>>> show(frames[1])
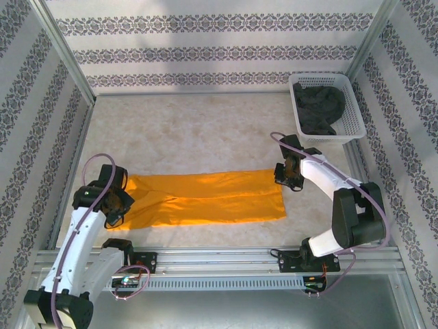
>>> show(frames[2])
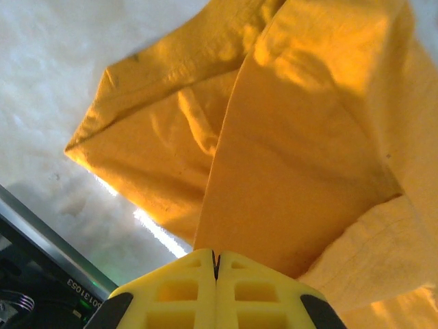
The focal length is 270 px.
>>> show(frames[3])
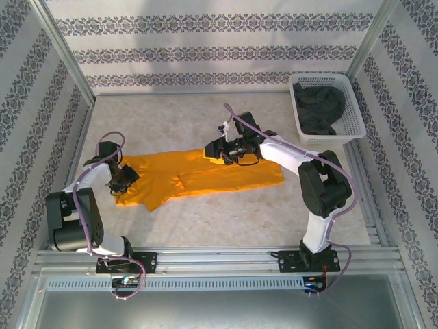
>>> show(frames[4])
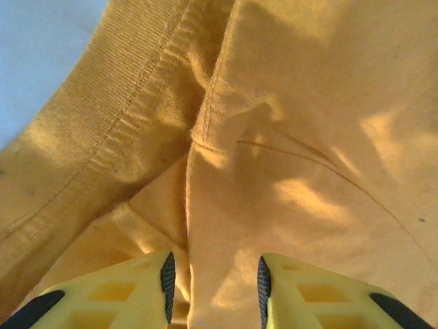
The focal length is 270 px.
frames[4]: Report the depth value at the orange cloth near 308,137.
0.101 meters
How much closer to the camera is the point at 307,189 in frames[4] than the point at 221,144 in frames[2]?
0.069 meters
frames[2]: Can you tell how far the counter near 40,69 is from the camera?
0.170 meters
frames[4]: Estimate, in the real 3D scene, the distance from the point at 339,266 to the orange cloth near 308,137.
0.065 meters
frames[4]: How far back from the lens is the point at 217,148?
0.092 meters
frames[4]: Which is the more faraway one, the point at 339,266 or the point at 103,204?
the point at 339,266
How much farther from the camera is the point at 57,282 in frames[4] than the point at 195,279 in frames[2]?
0.023 meters
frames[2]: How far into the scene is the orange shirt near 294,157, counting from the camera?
0.187 meters
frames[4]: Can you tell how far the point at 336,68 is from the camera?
0.095 meters
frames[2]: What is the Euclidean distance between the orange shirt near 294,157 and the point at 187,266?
0.130 meters
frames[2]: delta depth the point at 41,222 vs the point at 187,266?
0.110 meters
